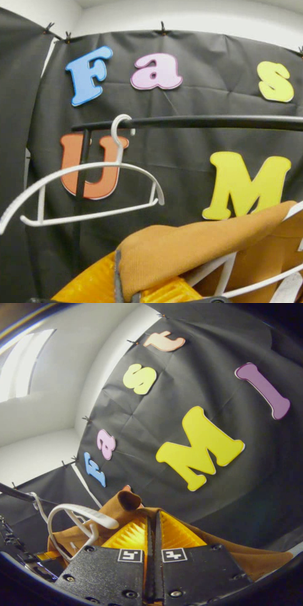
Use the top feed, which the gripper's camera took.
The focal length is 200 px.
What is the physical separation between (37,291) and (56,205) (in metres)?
0.555

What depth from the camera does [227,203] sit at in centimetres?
68.1

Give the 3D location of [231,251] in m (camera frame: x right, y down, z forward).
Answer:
(0.057, 0.074, 0.109)

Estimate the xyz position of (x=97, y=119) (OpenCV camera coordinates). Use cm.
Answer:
(-21.8, -15.1, 77.7)

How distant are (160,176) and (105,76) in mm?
532

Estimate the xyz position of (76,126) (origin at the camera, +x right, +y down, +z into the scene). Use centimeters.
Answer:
(-15.5, -6.1, 38.7)

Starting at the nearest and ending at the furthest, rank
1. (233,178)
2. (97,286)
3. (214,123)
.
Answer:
(97,286) → (214,123) → (233,178)

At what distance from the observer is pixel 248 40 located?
0.741 m

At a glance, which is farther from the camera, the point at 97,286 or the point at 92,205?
the point at 92,205

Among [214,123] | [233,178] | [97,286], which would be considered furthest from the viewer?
[233,178]

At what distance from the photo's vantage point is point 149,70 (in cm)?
77.3

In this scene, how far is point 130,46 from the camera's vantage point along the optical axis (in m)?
0.803

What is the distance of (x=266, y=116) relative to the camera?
0.184 metres

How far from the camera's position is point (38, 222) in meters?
0.193

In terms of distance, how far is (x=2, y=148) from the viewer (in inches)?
25.38

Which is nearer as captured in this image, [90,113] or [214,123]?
[214,123]

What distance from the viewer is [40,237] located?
69.9cm

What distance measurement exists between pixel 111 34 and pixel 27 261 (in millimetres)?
1348

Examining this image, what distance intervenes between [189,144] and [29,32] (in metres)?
0.994

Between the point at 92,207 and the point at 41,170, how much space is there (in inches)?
11.95

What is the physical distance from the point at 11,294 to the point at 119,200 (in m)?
0.795

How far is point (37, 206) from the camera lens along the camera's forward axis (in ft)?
2.413

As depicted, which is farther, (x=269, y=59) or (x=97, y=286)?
(x=269, y=59)
